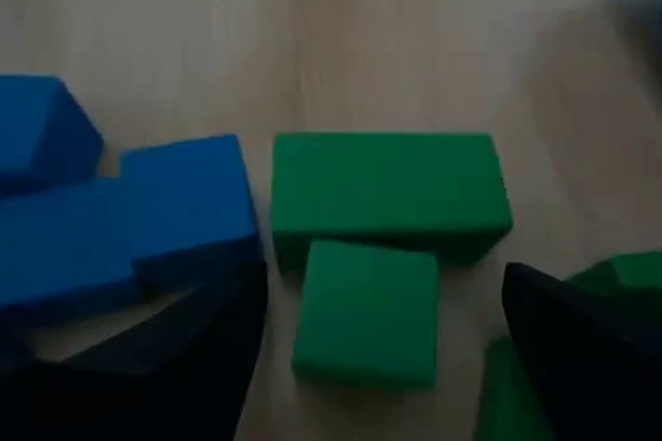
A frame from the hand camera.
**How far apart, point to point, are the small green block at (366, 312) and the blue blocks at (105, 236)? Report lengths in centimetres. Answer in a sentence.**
The distance from the small green block at (366, 312) to the blue blocks is 6.4 centimetres.

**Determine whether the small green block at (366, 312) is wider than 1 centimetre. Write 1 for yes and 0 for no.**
1

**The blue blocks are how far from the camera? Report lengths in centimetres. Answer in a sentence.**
The z-distance from the camera to the blue blocks is 10.1 centimetres.

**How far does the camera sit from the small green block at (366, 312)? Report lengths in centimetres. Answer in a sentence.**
The estimated depth of the small green block at (366, 312) from the camera is 9.2 centimetres.

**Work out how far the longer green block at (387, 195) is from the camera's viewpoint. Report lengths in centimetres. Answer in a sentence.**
Relative to the camera, the longer green block at (387, 195) sits at a depth of 10.6 centimetres.

